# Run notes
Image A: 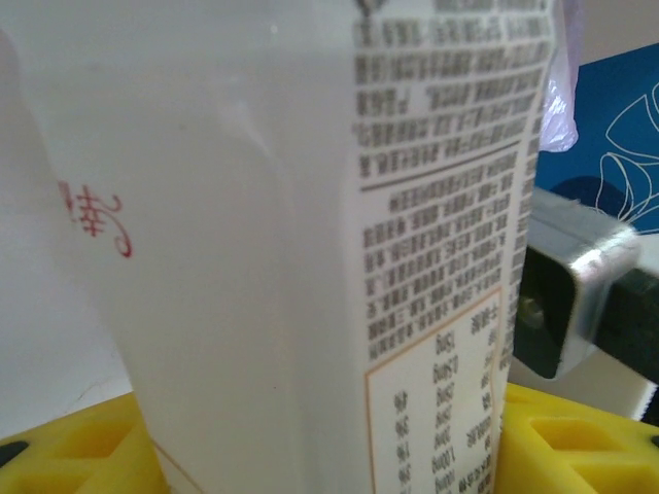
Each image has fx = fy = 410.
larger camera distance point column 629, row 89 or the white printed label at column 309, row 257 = point column 629, row 89
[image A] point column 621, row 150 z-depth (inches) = 21.4
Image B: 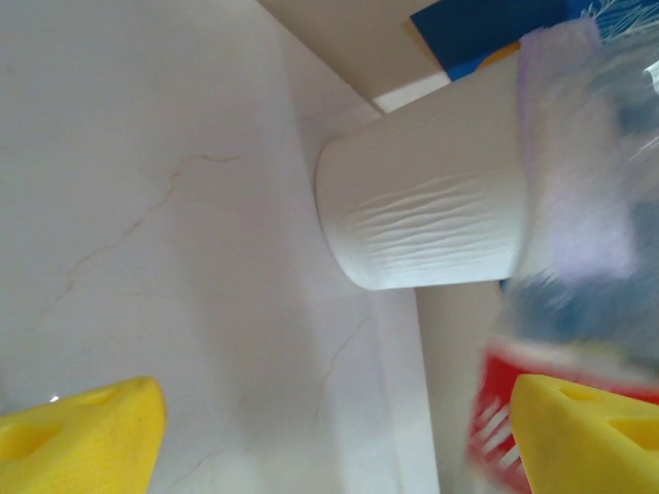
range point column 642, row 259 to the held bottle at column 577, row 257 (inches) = 1.9
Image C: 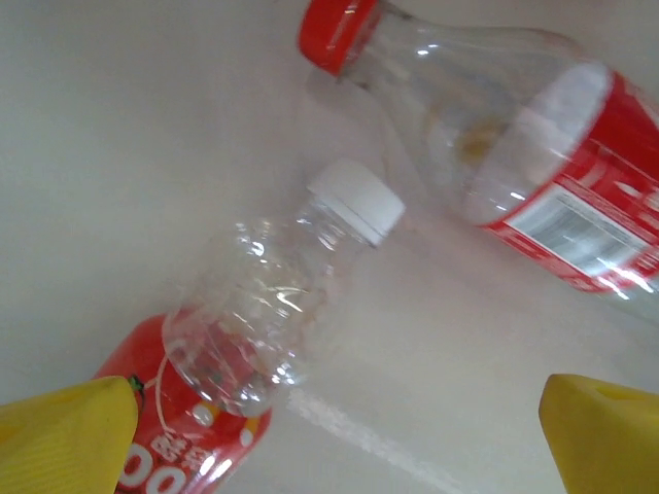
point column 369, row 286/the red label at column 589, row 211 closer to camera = red label at column 589, row 211
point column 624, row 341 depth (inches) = 7.1
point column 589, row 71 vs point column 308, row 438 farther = point column 308, row 438
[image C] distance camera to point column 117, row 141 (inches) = 6.5
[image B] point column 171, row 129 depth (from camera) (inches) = 12.9
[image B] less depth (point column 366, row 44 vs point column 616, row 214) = point column 616, row 214
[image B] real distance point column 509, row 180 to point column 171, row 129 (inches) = 11.6
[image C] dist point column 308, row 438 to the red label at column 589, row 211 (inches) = 5.8
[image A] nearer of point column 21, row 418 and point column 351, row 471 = point column 351, row 471
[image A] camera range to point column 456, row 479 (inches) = 2.5
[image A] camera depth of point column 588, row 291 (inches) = 3.7
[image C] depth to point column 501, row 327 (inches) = 7.0
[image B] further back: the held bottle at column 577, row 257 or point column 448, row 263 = point column 448, row 263
